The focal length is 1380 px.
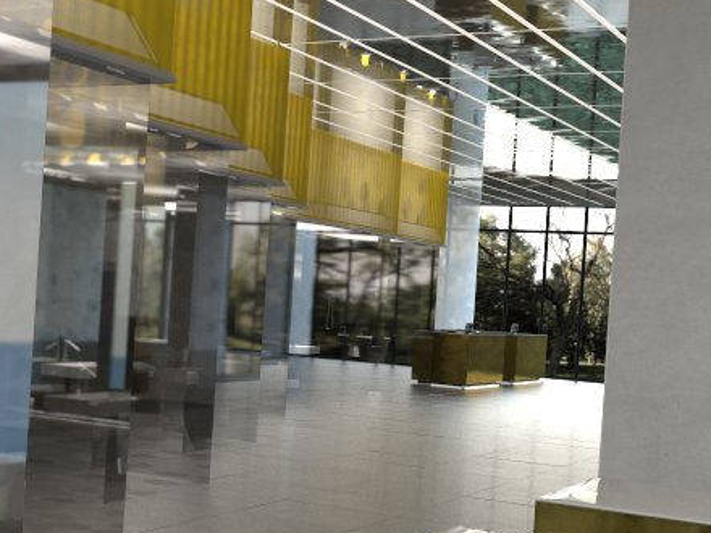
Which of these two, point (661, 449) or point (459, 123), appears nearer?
point (661, 449)

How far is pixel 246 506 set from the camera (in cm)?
1470

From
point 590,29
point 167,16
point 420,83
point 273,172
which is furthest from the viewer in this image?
point 420,83

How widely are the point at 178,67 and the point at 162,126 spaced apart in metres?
0.76

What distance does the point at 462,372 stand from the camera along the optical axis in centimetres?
4121

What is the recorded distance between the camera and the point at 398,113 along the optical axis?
94.1ft

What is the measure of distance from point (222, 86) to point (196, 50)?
74 cm

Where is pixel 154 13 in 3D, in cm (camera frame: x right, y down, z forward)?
(-151, -198, 1086)

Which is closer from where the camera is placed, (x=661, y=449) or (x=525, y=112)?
(x=661, y=449)

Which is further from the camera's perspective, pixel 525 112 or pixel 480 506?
pixel 525 112

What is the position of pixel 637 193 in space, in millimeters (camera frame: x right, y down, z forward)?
(1976, -541, 11466)

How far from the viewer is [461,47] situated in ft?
69.2

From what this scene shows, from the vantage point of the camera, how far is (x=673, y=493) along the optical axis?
938 cm

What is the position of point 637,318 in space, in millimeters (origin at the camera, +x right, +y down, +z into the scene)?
(1971, 397, 11426)

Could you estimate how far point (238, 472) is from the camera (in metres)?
17.4

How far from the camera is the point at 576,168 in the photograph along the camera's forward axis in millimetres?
38289

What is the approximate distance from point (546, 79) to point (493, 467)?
663 centimetres

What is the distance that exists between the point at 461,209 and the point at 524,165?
1246 cm

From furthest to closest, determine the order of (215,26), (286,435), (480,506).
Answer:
(286,435), (480,506), (215,26)

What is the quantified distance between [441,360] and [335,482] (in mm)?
24071

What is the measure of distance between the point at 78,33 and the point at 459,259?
41001 millimetres

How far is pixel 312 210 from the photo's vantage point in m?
31.1

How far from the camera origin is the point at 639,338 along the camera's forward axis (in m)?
11.4
